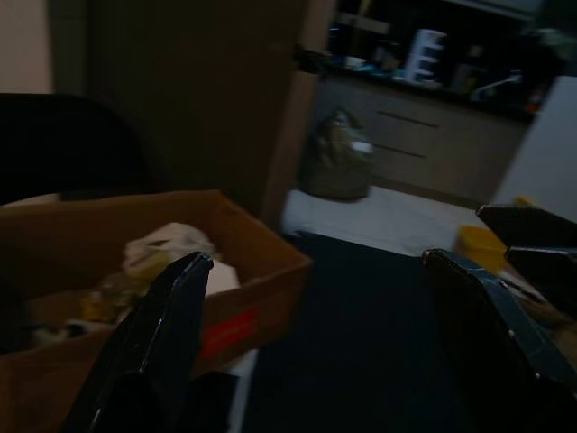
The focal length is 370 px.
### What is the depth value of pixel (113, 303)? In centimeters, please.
Approximately 55.6 centimeters.

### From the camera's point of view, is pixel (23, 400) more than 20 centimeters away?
yep

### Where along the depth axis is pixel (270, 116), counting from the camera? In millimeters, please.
I'd say 845 millimeters.

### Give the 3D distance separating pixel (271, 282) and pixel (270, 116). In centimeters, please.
I get 43.6 centimeters.

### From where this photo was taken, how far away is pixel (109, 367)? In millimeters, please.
68 millimeters, roughly.

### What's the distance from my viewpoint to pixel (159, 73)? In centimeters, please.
Looks like 83.6 centimeters.

